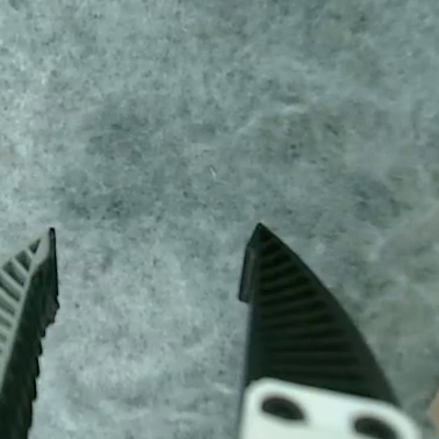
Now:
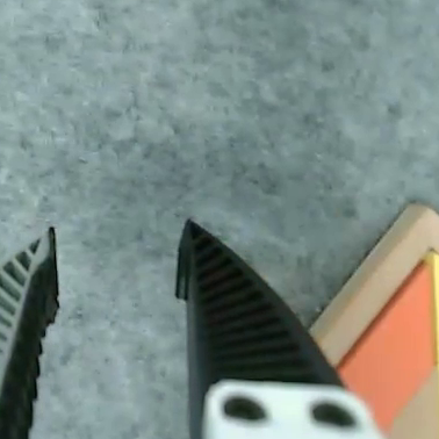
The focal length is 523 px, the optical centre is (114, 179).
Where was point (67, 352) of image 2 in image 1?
[109, 257]
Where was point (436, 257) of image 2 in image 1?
out of view
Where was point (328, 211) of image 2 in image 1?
out of view
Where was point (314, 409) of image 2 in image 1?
on the gripper
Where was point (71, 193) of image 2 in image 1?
[88, 63]
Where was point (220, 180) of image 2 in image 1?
[288, 21]
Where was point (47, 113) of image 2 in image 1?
out of view
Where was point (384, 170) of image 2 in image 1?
out of view
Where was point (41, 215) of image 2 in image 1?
[53, 97]
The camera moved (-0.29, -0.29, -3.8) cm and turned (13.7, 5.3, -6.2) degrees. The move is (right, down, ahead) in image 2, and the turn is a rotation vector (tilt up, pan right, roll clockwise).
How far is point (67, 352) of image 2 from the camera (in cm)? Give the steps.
In image 1: (109, 257)
Lens distortion: small
Without the rotation = (109, 257) rotated by (-13.7, -5.3, 6.2) degrees = (42, 389)
Parallax in y = 389 - 352 = 37 px
Pixels from centre = 389 - 179 = 210 px
Depth = (focal length * move down - pixels from centre * move ahead) / parallax = (523 * (-0.29) - 210 * (-3.8)) / 37 = (-151.67 - (-798)) / 37 = 646.33 / 37 = 17.5 cm
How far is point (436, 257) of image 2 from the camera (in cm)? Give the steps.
In image 1: out of view, so can't triangulate
Depth ~ 17.4 cm
